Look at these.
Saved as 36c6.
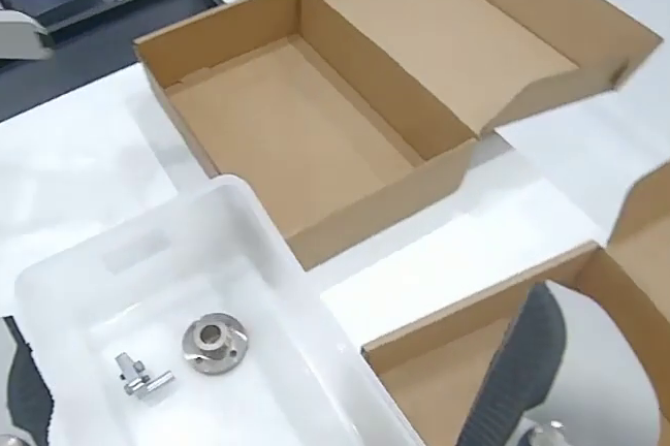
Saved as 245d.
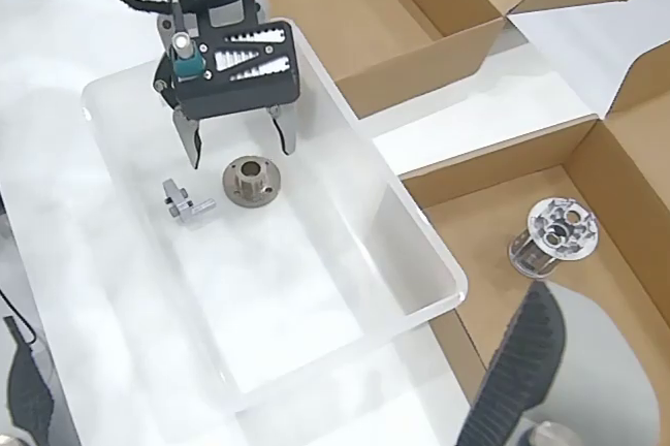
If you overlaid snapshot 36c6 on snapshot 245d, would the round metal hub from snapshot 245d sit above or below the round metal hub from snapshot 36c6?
above
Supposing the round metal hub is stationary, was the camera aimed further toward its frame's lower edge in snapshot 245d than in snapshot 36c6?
yes
